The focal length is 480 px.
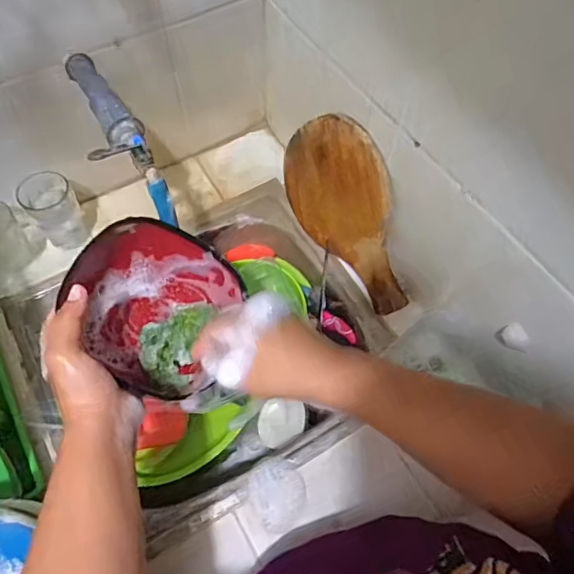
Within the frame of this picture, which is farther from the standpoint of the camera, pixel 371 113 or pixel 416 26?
pixel 371 113

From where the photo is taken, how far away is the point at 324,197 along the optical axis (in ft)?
2.13

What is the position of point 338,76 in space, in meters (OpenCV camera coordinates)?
(0.062, -0.251, 0.569)

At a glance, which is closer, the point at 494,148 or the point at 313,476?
the point at 494,148

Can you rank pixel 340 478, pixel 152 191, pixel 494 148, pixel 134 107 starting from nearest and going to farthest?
pixel 494 148 < pixel 152 191 < pixel 340 478 < pixel 134 107

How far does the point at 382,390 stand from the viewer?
0.35m

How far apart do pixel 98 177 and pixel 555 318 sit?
0.62 meters

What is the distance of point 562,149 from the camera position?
0.37 m

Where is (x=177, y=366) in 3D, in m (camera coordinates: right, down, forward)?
(-0.113, 0.082, 0.491)

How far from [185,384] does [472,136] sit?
363mm

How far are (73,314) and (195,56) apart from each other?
0.42 meters

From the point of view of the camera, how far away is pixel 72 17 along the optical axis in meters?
0.52

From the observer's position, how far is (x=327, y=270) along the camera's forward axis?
69.5cm

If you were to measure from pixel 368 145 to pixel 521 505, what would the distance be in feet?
1.30

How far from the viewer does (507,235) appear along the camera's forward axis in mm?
460

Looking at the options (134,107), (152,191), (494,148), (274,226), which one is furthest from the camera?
(274,226)

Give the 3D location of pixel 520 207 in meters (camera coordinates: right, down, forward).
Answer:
(0.212, -0.073, 0.434)

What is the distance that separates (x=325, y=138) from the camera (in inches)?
23.91

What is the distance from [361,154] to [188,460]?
0.44 m

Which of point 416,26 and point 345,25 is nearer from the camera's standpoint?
point 416,26

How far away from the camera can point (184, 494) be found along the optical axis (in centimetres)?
61.2

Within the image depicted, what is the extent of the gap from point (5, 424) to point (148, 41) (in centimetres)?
48.1

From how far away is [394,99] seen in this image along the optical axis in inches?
19.81
